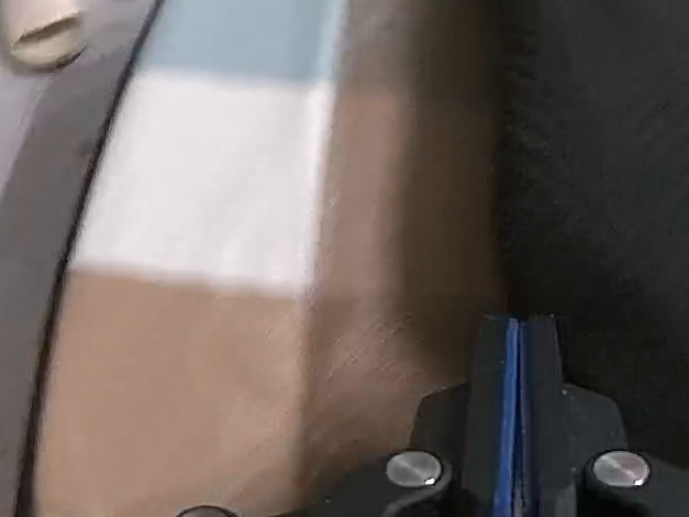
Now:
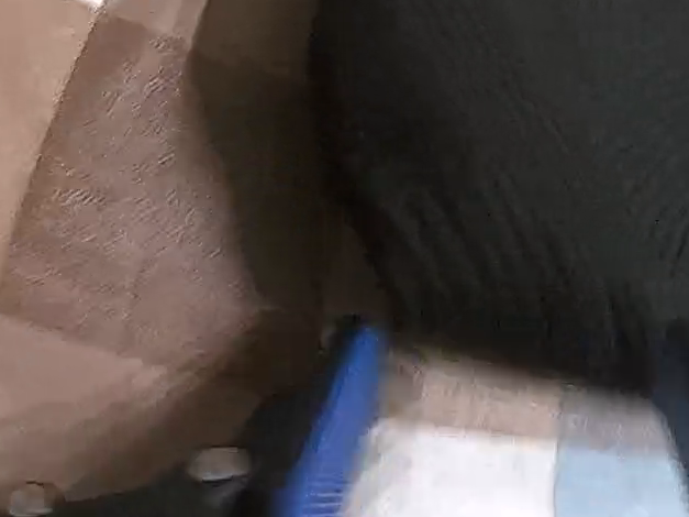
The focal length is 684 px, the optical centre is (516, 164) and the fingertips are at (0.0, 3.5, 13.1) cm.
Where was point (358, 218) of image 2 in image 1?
[600, 391]
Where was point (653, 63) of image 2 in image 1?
out of view
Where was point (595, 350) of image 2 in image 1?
out of view
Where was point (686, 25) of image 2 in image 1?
out of view
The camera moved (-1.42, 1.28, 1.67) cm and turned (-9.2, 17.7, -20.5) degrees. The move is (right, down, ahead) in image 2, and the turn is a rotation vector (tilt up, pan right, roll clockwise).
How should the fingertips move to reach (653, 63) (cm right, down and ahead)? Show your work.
In image 1: out of view, so can't triangulate
Depth by eye ~ 22.2 cm
Right of the camera = (x - centre x) * depth / focal length = (653 - 516) * 22.2 / 684 = 4.4 cm
Down from the camera = (y - centre y) * depth / focal length = (63 - 164) * 22.2 / 684 = -3.3 cm
Offset = (right, down, depth) - fingertips = (4.4, -3.3, 22.2) - (0.0, 3.5, 13.1) = (4.4, -6.8, 9.1) cm
Between the fingers? no
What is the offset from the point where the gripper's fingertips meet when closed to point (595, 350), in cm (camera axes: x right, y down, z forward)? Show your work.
In image 1: out of view, so can't triangulate
Depth by eye ~ 16.7 cm
Right of the camera ~ 2.0 cm
Down from the camera ~ 4.7 cm
Offset = (right, down, depth) - fingertips = (2.0, 4.7, 16.7) - (0.0, 3.5, 13.1) = (2.0, 1.2, 3.6) cm
Between the fingers? no
